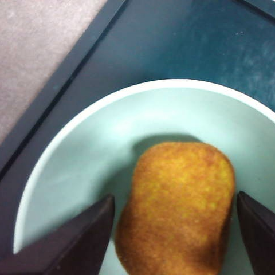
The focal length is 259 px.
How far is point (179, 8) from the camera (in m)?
0.181
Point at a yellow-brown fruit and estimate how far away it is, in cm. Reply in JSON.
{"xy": [175, 212], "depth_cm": 11.2}
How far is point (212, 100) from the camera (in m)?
0.119
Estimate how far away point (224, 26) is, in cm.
18.1
